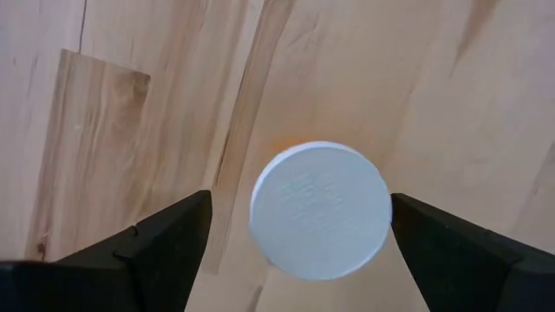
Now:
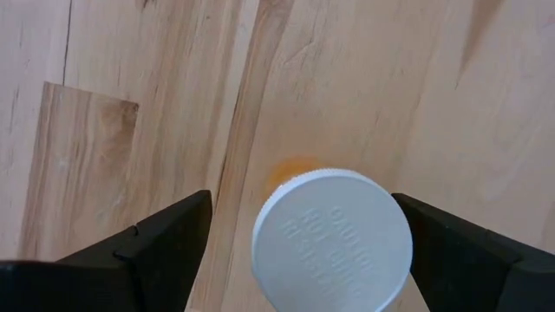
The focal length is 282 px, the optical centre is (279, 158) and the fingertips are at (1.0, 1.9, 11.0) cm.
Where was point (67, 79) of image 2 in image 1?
[83, 47]
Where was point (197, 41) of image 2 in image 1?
[208, 17]
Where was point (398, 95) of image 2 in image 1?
[393, 82]
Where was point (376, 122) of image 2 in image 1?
[371, 105]
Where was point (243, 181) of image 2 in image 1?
[245, 152]
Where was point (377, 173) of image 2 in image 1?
[369, 153]
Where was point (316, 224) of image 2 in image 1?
[308, 188]
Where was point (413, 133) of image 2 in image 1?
[405, 118]
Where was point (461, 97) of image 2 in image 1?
[454, 86]
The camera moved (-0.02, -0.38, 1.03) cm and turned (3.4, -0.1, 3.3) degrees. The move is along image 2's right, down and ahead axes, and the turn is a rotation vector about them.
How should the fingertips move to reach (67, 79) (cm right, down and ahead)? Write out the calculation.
In image 1: (83, 47)
Lens distortion: small
With the camera's turn undone = (83, 47) rotated by (-3.4, 0.1, -3.3) degrees = (82, 77)
Shift in x = 82 − 67 = 15 px
Pixels from centre = 82 − 279 = -197 px
Depth = (focal length × move right − pixels from centre × move ahead) / shift = (282 × (-0.02) − (-197) × 1.03) / 15 = (-5.64 − (-202.91)) / 15 = 197.27 / 15 = 13.2 cm
Right of the camera ≈ -10.1 cm
Down from the camera ≈ -3.7 cm
Offset = (right, down, depth) − fingertips = (-10.1, -3.7, 13.2) − (1.0, 1.9, 11.0) = (-11.1, -5.6, 2.2) cm
Between the fingers? no
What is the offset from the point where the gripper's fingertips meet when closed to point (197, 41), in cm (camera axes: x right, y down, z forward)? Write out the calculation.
In image 1: (208, 17)
Lens distortion: small
With the camera's turn undone = (208, 17) rotated by (-3.4, 0.1, -3.3) degrees = (203, 42)
Shift in x = 203 − 197 = 6 px, too small to triangulate
Estimated depth ≈ 12.9 cm
Right of the camera = (x − centre x) × depth / focal length = (197 − 279) × 12.9 / 282 = -3.8 cm
Down from the camera = (y − centre y) × depth / focal length = (41 − 158) × 12.9 / 282 = -5.4 cm
Offset = (right, down, depth) − fingertips = (-3.8, -5.4, 12.9) − (1.0, 1.9, 11.0) = (-4.8, -7.3, 1.9) cm
Between the fingers? no
